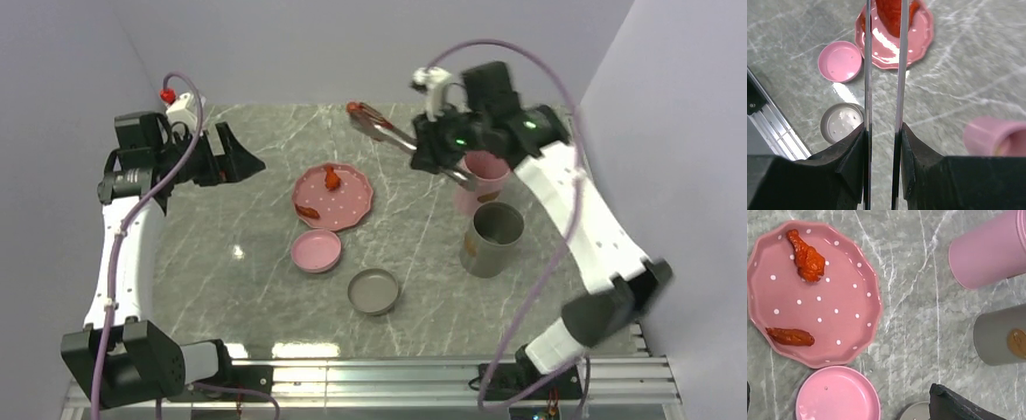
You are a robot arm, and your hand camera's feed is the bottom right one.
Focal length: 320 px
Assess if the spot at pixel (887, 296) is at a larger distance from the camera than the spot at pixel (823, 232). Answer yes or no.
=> Yes.
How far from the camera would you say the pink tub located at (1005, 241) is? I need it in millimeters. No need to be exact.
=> 534
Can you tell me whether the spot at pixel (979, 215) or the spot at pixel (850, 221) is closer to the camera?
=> spot at pixel (850, 221)
